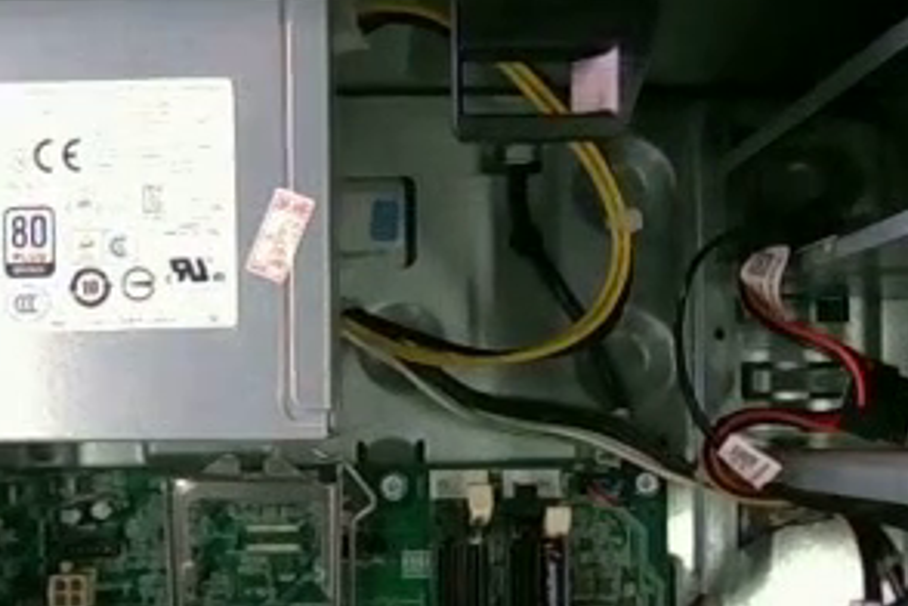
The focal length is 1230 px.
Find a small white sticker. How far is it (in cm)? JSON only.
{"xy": [273, 258], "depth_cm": 20.9}
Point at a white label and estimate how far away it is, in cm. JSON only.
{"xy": [66, 205], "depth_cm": 20.9}
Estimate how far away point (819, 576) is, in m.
0.363
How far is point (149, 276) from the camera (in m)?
0.209
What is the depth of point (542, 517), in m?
0.336
